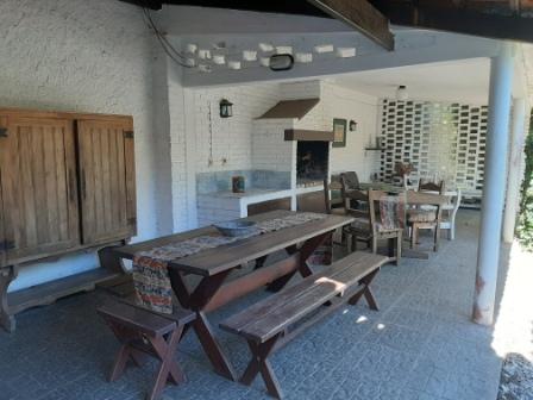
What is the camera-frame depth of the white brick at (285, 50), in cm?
418.3
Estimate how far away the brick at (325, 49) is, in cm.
366.5
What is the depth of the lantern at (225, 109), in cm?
517.4
